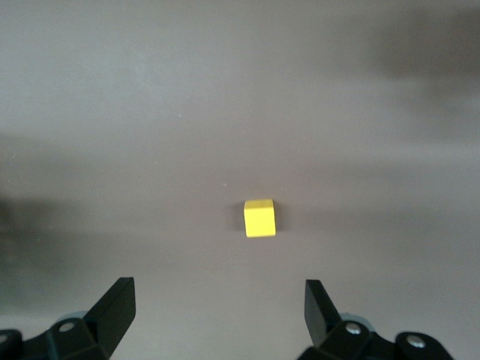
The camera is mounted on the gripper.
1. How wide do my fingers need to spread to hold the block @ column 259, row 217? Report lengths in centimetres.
5.2 cm
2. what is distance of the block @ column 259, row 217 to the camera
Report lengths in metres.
0.480 m
